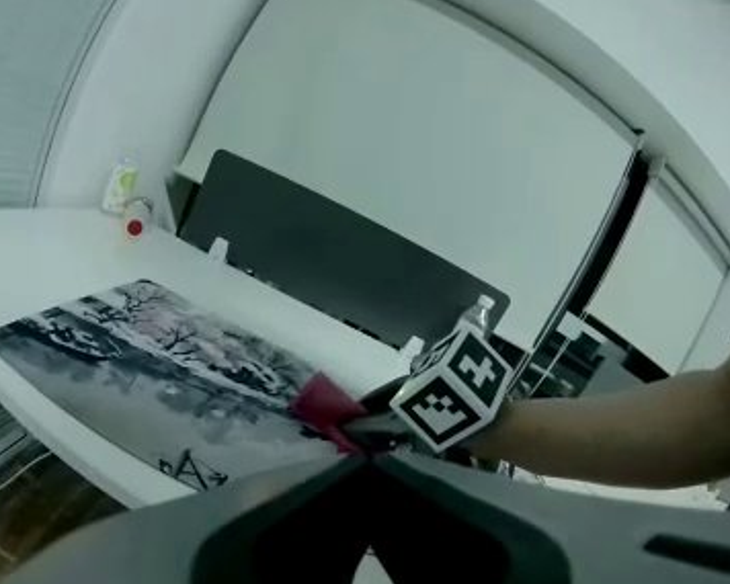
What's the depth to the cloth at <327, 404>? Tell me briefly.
Estimated at 35.3 cm.
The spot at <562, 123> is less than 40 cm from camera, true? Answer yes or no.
No
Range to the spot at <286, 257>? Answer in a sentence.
It's roughly 72.8 cm from the lens.
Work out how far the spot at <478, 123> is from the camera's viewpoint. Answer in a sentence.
It's about 82.6 cm away.
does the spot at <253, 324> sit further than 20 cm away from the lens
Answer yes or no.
Yes
